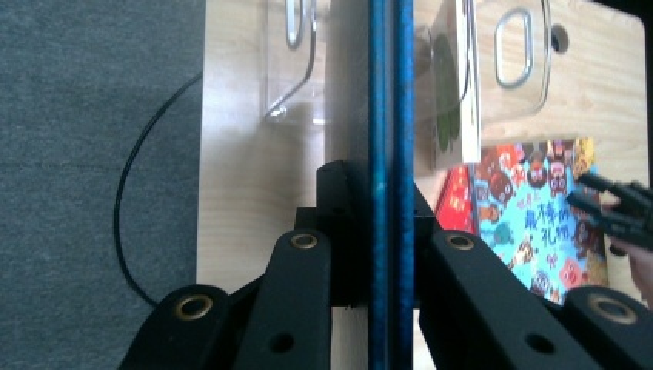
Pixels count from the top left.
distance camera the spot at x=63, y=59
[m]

0.834 meters, roughly.

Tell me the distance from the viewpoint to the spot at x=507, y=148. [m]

That's 0.466 meters.

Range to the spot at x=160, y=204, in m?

It's about 0.904 meters away.

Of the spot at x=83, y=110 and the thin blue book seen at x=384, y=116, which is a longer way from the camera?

The spot at x=83, y=110 is more distant.

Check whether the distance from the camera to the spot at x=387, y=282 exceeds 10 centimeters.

No

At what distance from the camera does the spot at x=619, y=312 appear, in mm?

Estimated at 57 millimeters.

